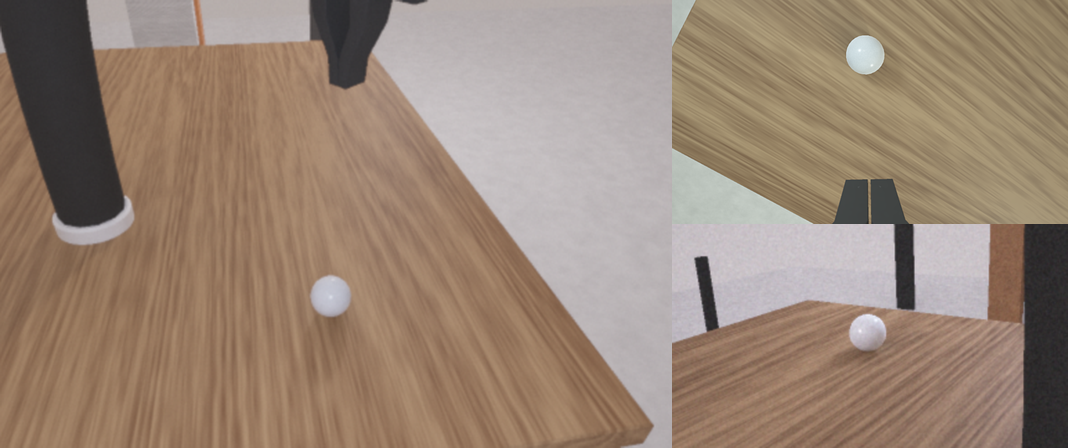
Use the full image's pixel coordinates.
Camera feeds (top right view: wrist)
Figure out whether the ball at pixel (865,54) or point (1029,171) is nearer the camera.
the ball at pixel (865,54)

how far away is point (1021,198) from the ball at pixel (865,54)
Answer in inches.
12.0 in

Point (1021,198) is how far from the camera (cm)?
40.0 cm

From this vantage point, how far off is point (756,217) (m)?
1.391 m

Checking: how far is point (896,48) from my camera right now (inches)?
12.4 in

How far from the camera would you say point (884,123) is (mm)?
350 mm

